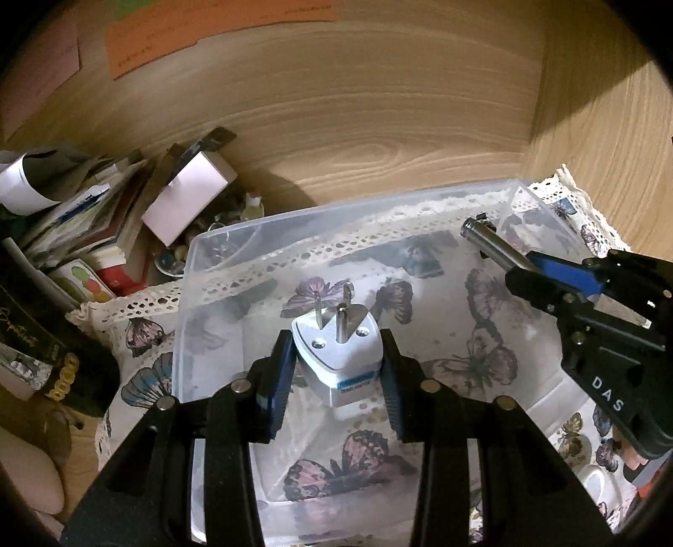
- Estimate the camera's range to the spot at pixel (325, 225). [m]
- The camera is 0.169m from the spot at pixel (325, 225).
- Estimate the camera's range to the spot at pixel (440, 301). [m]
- The camera is 0.190m from the spot at pixel (440, 301).
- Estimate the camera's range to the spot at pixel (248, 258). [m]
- The camera is 0.181m from the spot at pixel (248, 258).
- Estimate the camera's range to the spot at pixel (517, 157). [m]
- The camera is 0.316m from the spot at pixel (517, 157).
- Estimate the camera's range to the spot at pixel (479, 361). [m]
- The camera is 0.154m from the spot at pixel (479, 361).
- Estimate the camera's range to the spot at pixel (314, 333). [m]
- The camera is 0.106m from the spot at pixel (314, 333).
